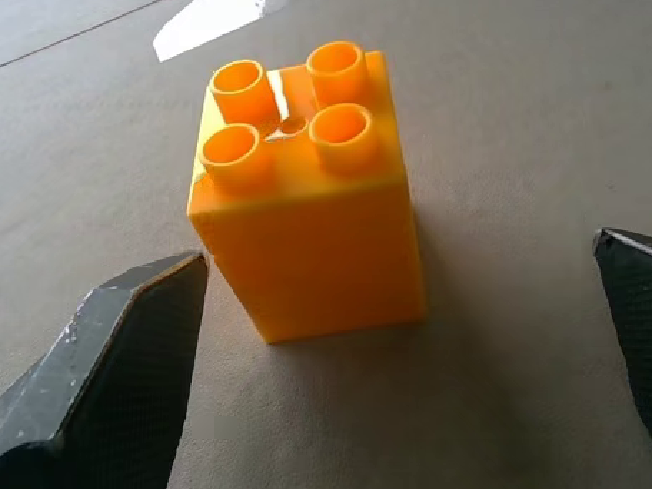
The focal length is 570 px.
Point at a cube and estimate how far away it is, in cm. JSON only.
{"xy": [308, 196], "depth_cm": 8.0}
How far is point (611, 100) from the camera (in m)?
0.129
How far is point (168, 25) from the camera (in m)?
0.200
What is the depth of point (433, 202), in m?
0.121
